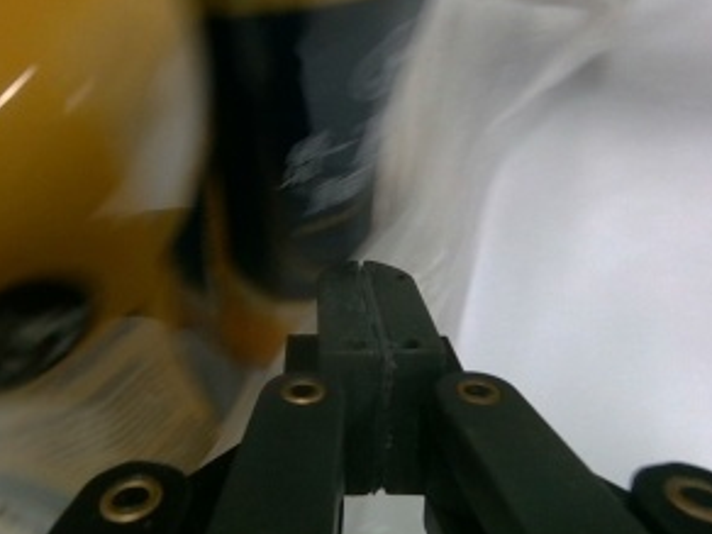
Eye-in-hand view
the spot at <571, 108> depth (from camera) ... 0.237 m.
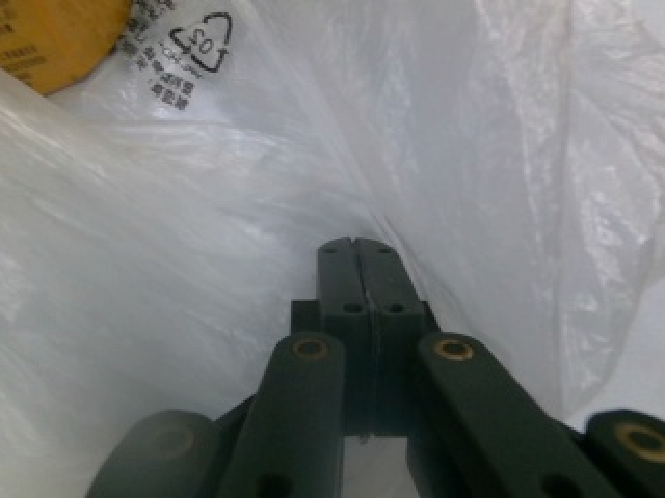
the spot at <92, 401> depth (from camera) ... 0.109 m.
